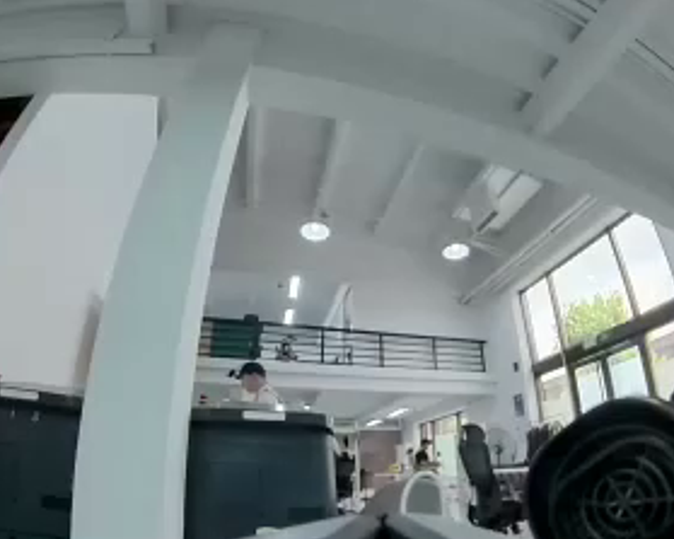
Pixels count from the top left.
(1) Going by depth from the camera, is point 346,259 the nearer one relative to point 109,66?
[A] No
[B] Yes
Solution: A
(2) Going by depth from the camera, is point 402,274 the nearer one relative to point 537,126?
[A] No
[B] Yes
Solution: A
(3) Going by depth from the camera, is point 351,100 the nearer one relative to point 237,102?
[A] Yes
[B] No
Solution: B
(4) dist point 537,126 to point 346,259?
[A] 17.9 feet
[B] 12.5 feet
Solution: A
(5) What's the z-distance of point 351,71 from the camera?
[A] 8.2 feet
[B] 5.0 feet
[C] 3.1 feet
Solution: B
